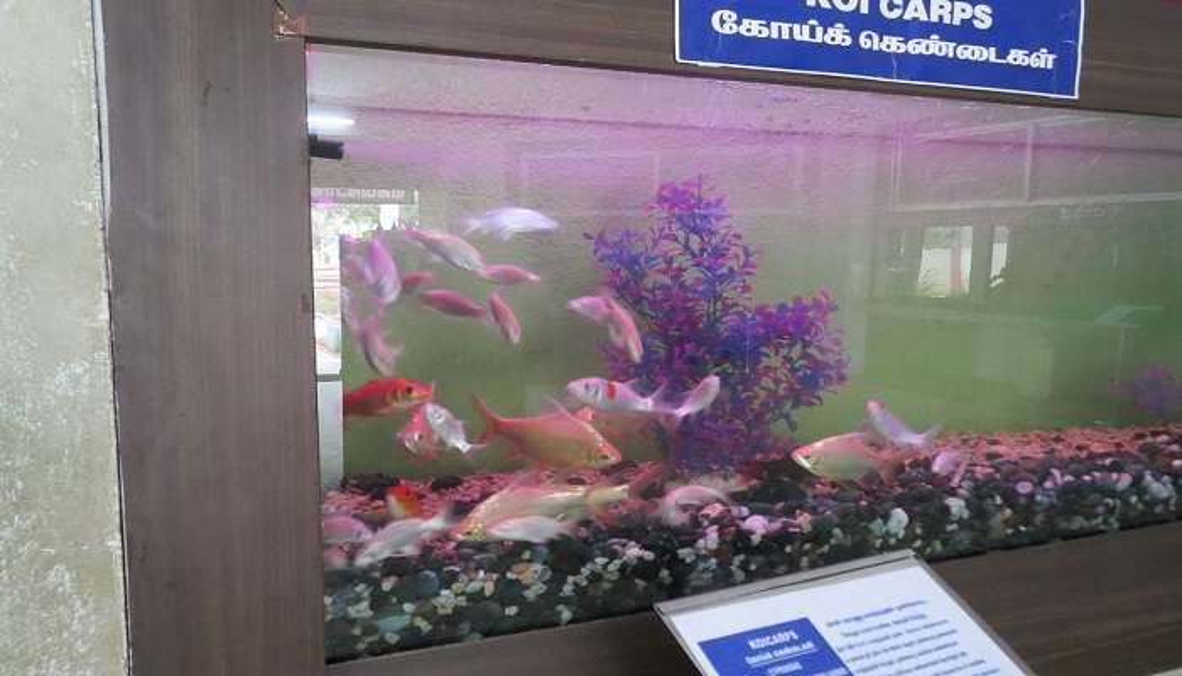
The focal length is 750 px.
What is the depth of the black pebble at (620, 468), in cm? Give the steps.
Endpoints: (600, 474), (636, 462)
Actual span ≈ 8.6 cm
Span in pixels = √((636 - 600)² + (474 - 462)²) = 38 px
Distance = focal length · actual span / span in pixels = 750 · 8.6 / 38 = 169.7 cm
